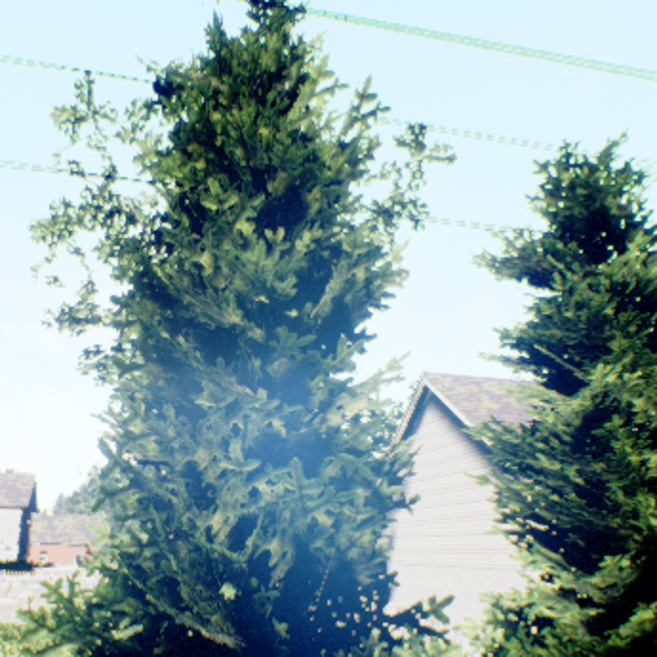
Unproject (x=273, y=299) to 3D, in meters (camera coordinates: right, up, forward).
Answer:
(-0.70, 0.32, 7.33)

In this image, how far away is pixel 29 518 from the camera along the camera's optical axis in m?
66.3

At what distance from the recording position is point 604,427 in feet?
29.0

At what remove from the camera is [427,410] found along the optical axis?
26876mm

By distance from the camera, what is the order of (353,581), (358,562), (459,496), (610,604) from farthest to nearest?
1. (459,496)
2. (610,604)
3. (353,581)
4. (358,562)

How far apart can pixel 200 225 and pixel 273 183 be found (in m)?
1.23

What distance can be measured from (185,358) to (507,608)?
5.56 m

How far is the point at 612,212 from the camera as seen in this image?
10.4 m

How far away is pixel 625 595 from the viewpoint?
29.1 ft

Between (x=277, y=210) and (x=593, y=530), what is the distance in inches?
235

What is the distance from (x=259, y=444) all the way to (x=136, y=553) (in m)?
1.90

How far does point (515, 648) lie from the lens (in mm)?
7755

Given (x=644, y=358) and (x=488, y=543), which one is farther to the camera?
(x=488, y=543)

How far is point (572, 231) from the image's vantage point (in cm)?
1063

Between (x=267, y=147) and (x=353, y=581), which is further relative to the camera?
(x=267, y=147)

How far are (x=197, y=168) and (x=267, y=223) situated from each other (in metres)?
1.24

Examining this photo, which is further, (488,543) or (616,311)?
(488,543)

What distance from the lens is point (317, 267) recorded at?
8121 mm

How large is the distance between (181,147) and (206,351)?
9.00 ft

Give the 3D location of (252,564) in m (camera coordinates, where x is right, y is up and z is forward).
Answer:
(-0.88, -2.70, 6.65)

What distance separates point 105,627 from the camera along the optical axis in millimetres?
6767

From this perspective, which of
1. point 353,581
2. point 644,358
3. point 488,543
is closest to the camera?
point 353,581

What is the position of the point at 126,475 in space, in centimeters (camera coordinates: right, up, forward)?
(-218, -157, 617)
